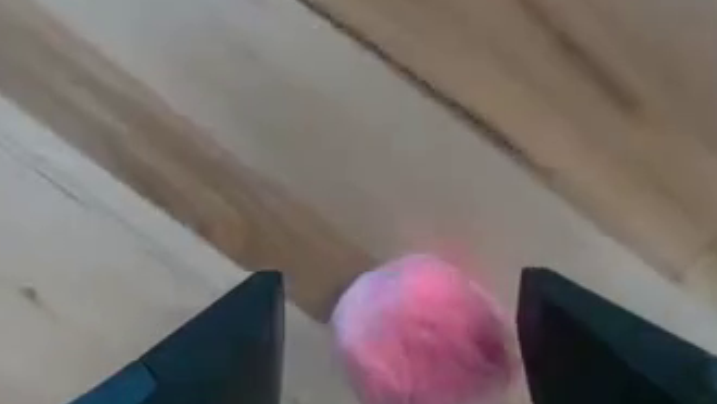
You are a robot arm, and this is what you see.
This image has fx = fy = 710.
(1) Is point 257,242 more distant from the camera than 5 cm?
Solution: Yes
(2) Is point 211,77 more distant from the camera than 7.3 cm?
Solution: Yes
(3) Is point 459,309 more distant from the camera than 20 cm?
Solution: No
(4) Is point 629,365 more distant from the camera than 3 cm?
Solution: Yes
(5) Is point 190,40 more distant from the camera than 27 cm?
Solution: No
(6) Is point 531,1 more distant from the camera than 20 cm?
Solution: No
